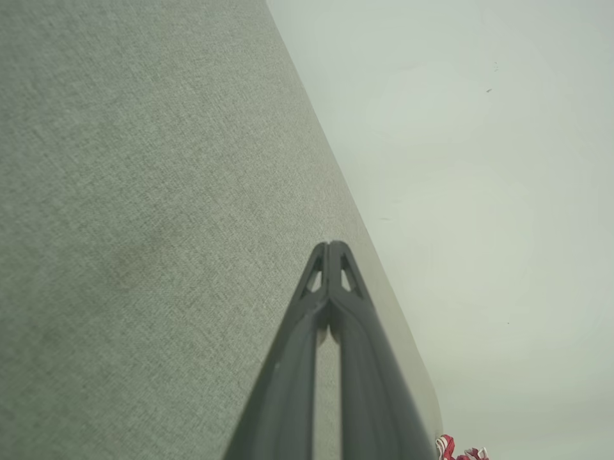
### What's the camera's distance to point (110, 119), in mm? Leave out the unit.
162

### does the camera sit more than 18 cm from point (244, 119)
yes

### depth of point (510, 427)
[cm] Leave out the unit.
92.0

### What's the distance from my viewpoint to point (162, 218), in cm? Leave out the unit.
17.1

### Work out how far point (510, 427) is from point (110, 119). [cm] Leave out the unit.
128.5

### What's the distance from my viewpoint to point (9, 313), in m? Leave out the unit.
0.110

